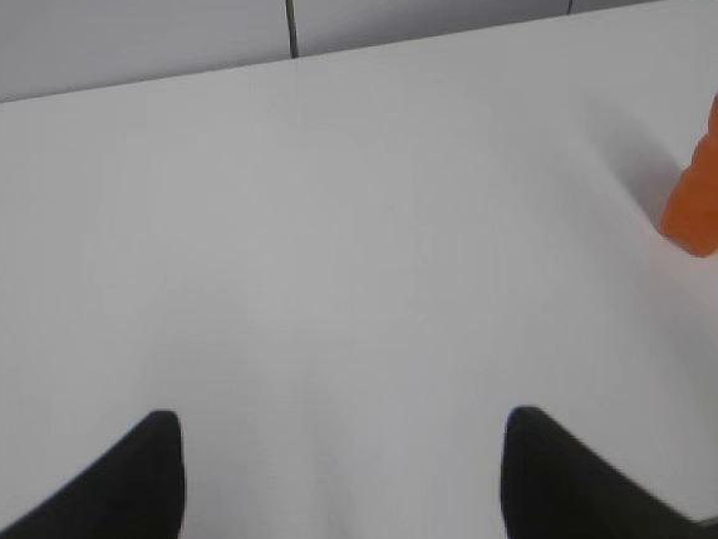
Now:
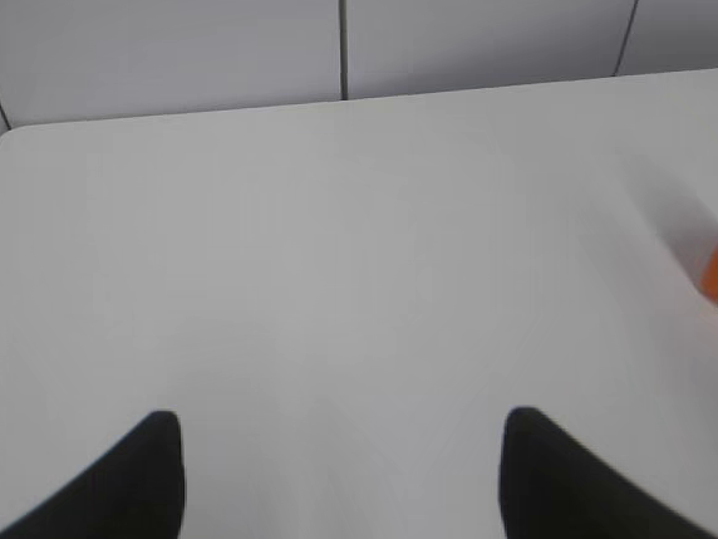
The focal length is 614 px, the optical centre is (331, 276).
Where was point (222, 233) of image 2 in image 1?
[179, 210]
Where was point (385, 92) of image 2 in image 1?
[338, 46]
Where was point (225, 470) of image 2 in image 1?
[202, 458]
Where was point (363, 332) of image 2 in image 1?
[331, 304]
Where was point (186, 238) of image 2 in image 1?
[142, 218]
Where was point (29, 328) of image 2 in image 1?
out of view
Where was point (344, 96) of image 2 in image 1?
[294, 53]
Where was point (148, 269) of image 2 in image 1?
[105, 255]
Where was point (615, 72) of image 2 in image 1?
[568, 9]
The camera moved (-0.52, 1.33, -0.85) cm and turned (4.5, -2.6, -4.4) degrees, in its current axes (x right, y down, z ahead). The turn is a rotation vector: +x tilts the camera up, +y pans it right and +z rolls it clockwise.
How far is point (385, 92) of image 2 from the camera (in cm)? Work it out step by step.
Match in image 1: (338, 46)
Lens distortion: small
Corrected for the turn = (338, 46) rotated by (-4.5, 2.6, 4.4) degrees = (381, 101)
Parallax in y = 101 - 92 = 9 px, too small to triangulate
Depth by eye ≈ 64.1 cm
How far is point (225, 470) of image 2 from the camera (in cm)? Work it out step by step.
Match in image 1: (202, 458)
Lens distortion: small
Corrected for the turn = (202, 458) rotated by (-4.5, 2.6, 4.4) degrees = (212, 500)
Parallax in y = 500 - 470 = 30 px
Pixels from centre = 500 - 276 = 224 px
Depth = (focal length * move down - pixels from centre * move ahead) / parallax = (614 * 1.33 - 224 * (-0.85)) / 30 = (816.62 - (-190.4)) / 30 = 1007.02 / 30 = 33.6 cm
